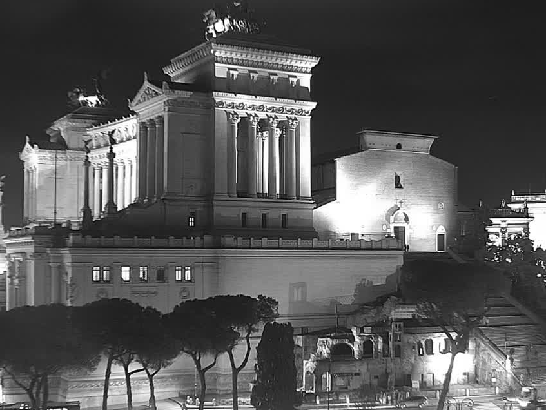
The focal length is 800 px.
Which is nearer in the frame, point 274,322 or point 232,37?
point 274,322

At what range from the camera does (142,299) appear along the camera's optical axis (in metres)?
64.4

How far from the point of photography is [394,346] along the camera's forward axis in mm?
64710

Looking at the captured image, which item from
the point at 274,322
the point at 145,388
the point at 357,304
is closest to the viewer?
the point at 274,322

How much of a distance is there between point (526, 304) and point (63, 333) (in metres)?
47.2

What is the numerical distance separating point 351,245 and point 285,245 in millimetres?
6759

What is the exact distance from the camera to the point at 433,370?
65.4 meters

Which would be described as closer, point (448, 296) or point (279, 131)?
point (448, 296)

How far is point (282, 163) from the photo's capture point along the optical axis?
7843 centimetres

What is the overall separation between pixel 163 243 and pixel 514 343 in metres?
30.4

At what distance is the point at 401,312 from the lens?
69.3 metres

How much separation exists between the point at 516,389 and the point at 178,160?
3498 cm

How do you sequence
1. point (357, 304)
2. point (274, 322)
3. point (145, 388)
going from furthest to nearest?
1. point (357, 304)
2. point (145, 388)
3. point (274, 322)

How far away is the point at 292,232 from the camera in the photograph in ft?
250

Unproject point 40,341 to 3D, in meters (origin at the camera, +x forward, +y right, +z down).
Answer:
(45.30, -13.26, 7.75)

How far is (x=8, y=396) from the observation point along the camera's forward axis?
5986 cm

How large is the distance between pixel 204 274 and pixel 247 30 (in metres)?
25.5

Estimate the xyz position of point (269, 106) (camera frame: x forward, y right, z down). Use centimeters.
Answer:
(7593, -37, -936)

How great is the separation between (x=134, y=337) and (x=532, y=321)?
129 ft

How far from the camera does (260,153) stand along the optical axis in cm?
7645

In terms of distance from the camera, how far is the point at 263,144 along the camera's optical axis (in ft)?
252

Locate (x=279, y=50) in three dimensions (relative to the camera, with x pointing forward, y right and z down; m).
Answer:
(76.54, 0.61, -14.78)

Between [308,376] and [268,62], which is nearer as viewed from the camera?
[308,376]
